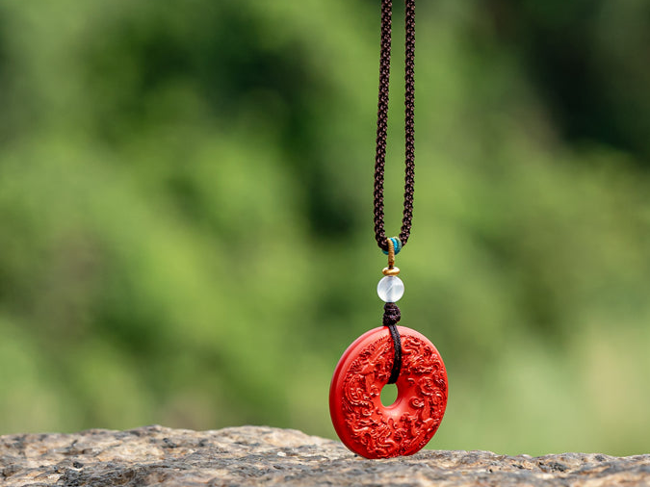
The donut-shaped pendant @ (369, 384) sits 47.0 centimetres from the camera.
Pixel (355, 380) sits 46.7 centimetres from the camera.
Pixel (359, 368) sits 46.7 centimetres from the camera.
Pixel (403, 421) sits 47.5 centimetres from the camera.
